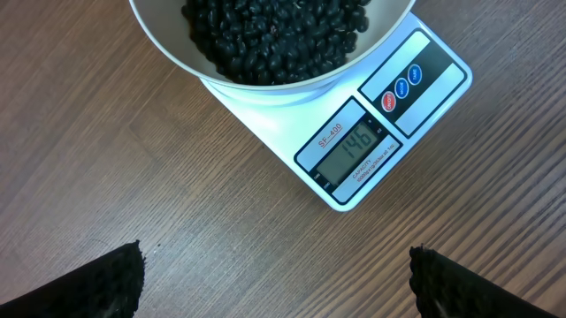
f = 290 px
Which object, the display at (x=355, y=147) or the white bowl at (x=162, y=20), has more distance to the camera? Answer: The display is more distant.
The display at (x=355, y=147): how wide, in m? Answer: It's about 0.022 meters across.
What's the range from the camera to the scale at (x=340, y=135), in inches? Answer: The scale at (x=340, y=135) sits about 8.8 inches away.
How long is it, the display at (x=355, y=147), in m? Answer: 0.051 meters, roughly.
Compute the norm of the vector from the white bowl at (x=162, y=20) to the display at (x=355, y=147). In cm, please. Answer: Looks like 15.8 centimeters.
